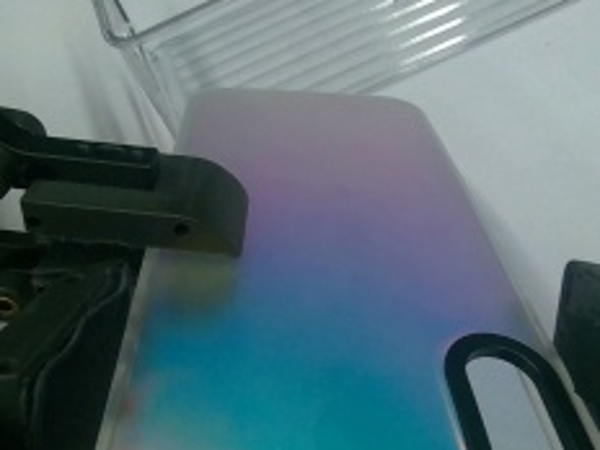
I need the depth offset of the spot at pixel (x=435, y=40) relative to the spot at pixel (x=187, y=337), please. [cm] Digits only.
17.8
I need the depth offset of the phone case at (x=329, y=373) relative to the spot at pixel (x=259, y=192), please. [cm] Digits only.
-4.9
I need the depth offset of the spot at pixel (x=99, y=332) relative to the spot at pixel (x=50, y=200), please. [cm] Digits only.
-2.5
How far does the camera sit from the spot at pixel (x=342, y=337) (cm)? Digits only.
9.0
